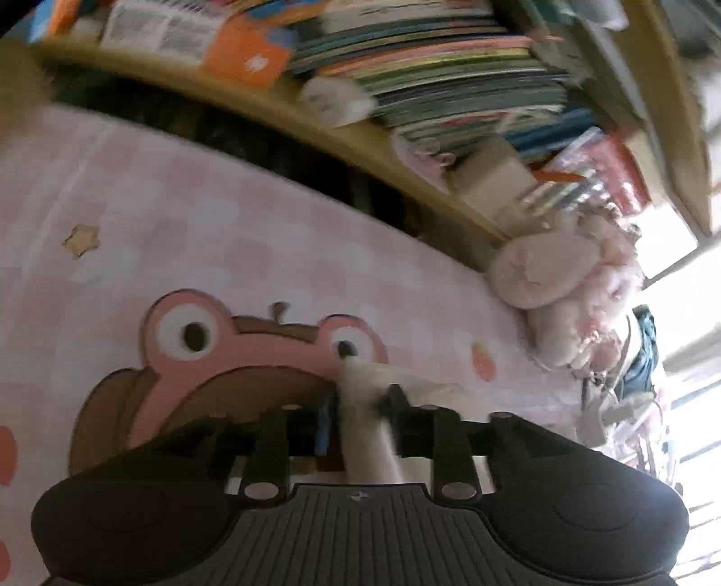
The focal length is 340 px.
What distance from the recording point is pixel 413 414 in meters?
0.100

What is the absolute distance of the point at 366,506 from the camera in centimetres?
5.5

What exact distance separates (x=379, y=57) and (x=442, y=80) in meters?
0.068

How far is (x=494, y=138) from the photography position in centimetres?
32.4

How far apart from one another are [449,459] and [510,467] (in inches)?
0.57

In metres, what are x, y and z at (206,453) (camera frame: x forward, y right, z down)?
(0.069, -0.037, 0.033)

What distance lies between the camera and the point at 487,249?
38.8 centimetres

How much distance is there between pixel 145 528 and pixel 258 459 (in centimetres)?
3.2

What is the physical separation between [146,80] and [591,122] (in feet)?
1.549

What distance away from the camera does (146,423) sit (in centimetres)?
12.7

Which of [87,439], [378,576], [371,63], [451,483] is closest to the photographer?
[378,576]

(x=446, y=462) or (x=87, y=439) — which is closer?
(x=446, y=462)

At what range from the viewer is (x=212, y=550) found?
4.0 centimetres

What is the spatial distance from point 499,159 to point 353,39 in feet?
0.680

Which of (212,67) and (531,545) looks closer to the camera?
(531,545)

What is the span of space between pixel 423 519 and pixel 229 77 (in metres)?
0.299

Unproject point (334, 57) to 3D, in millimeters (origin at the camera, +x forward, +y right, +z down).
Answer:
(231, -24, -220)

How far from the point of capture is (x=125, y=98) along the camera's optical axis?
16.5 centimetres

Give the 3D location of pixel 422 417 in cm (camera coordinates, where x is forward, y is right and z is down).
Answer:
(9.8, 1.8, 3.2)

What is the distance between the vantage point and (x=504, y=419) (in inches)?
3.42

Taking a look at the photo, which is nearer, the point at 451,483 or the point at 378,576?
the point at 378,576

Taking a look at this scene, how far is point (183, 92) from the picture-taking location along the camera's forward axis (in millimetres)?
187

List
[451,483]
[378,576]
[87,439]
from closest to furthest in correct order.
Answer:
1. [378,576]
2. [451,483]
3. [87,439]
